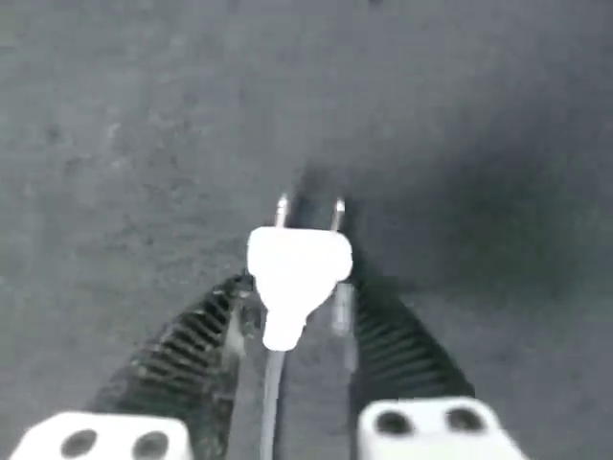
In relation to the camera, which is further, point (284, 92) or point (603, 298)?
point (603, 298)

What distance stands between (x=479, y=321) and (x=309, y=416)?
6.5 centimetres

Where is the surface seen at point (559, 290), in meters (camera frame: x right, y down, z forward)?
(0.065, 0.017, 0.110)

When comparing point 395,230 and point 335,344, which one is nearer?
point 395,230

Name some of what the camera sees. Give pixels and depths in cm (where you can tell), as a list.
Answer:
- dark counter (116, 126): 9.7 cm
- pale cord (270, 403)
- white plug (299, 264): 10.6 cm

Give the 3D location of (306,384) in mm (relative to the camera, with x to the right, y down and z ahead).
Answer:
(2, 50, 137)

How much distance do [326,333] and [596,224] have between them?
0.072m

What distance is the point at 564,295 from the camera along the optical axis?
0.111 metres

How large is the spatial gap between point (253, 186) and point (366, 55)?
0.038m

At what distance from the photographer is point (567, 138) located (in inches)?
3.54

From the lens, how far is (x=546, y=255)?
0.105m

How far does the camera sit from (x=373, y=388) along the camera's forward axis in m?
0.086

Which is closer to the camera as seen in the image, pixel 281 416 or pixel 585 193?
pixel 585 193

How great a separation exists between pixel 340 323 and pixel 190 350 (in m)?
0.036

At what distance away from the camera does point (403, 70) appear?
8.6 cm

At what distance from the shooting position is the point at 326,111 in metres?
0.091

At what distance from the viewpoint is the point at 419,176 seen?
0.097 m

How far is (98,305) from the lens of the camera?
4.95 inches
